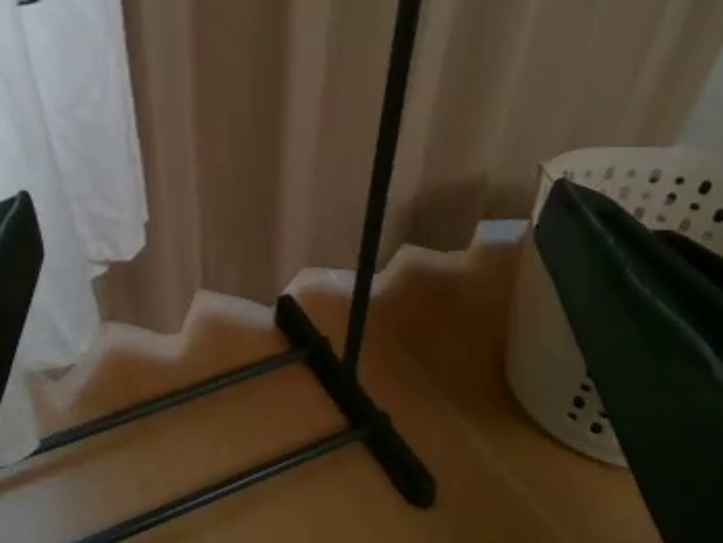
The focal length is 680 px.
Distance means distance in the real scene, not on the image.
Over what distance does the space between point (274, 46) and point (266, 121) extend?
0.109m

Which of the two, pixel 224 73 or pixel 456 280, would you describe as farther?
pixel 456 280

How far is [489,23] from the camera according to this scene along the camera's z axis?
3.363 ft

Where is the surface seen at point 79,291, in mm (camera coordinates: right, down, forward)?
(-266, 19, 601)

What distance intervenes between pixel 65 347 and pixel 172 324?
41.1 centimetres

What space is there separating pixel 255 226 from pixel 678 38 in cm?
88.7

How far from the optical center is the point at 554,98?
121.8 centimetres

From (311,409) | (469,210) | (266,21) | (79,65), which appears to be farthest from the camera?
(469,210)

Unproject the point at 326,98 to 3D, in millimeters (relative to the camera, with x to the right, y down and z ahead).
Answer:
(-55, -260, 999)

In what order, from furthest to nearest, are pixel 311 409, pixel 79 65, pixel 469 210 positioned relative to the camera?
pixel 469 210 > pixel 311 409 > pixel 79 65

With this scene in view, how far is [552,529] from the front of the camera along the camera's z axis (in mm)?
911

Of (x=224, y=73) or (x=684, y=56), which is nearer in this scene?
(x=224, y=73)

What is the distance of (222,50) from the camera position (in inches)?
33.28

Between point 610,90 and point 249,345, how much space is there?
0.809 m

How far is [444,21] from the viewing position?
992 millimetres

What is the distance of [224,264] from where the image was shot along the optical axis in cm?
107.9

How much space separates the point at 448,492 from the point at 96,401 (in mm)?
510

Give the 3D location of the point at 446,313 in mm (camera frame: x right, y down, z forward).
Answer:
(141, 72, 1218)

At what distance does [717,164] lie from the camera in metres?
1.062

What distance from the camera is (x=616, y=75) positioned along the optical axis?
50.75 inches

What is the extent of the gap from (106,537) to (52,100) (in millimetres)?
524

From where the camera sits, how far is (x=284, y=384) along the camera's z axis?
1.028 m
